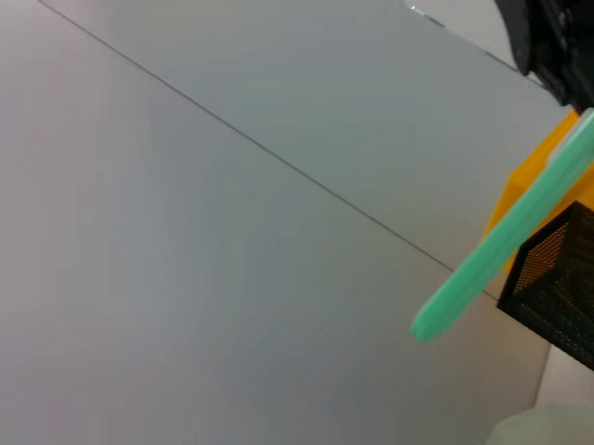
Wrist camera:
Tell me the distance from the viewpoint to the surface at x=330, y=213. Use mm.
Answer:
~601 millimetres.
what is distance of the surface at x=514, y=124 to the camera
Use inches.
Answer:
~30.9 inches.
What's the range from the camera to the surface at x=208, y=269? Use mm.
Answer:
~523 millimetres.
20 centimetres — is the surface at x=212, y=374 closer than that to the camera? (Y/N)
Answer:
N.
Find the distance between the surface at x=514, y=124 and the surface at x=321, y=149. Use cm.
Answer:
~30.8 centimetres.
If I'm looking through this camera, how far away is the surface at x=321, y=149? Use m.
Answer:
~0.651 metres.
